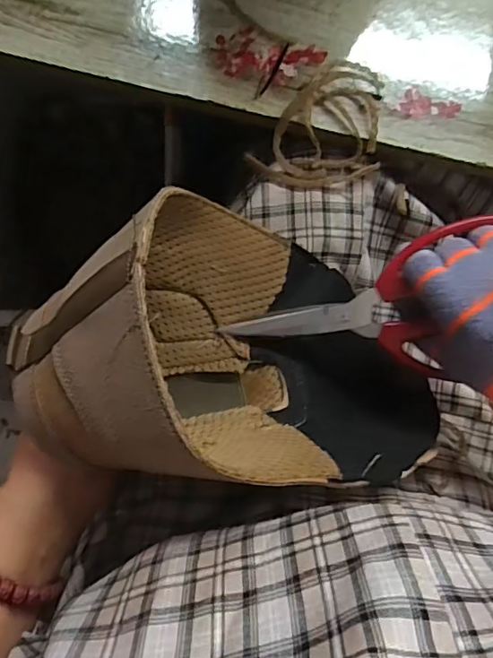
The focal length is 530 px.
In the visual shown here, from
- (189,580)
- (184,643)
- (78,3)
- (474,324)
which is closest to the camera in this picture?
(184,643)

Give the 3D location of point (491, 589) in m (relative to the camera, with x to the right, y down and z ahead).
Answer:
(0.084, 0.090, 0.182)

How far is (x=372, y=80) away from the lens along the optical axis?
35.2 cm

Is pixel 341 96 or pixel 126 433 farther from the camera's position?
pixel 341 96

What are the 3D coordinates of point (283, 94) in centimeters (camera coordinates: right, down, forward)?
(2.4, -15.4, 34.7)

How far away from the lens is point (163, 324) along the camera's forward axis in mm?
325

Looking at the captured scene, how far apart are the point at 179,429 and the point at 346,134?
0.24m

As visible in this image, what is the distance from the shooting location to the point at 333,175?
35.3 cm

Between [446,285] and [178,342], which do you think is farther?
[178,342]

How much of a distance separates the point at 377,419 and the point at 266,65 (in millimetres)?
239

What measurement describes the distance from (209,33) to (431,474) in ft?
1.05

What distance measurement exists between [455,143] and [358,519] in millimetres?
260

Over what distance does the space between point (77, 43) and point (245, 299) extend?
0.20 m

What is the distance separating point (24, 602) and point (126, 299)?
0.560 feet

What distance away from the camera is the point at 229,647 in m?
0.18

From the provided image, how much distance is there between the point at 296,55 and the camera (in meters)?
0.35

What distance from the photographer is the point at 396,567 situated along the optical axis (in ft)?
0.60

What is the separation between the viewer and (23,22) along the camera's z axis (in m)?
0.34

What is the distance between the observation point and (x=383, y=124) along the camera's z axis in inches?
13.70

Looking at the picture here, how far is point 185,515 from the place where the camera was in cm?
32.1

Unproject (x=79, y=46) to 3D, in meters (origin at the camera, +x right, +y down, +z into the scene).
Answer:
(-0.107, -0.180, 0.337)

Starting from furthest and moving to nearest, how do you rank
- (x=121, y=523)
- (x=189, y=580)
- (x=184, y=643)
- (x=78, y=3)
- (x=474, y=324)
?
(x=78, y=3) → (x=121, y=523) → (x=474, y=324) → (x=189, y=580) → (x=184, y=643)

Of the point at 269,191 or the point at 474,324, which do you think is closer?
the point at 474,324
